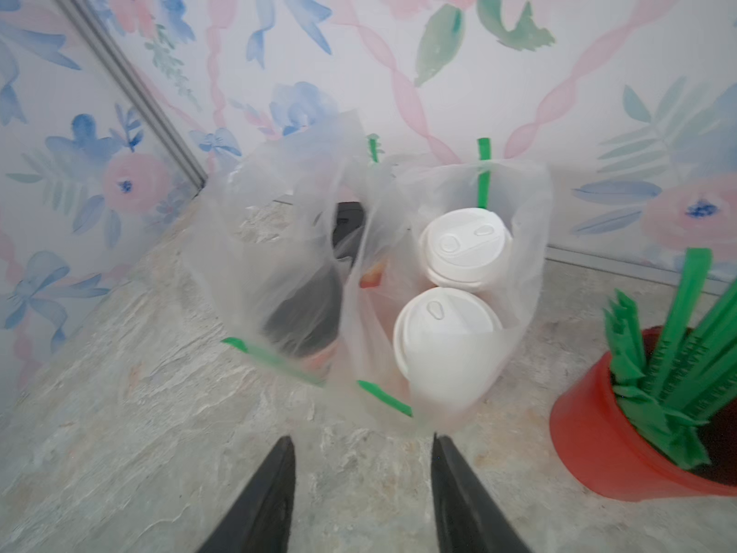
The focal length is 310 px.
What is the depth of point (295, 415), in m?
0.418
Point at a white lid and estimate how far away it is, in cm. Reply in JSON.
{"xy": [467, 238], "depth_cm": 29.0}
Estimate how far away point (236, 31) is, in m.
0.455
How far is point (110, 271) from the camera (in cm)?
67.9
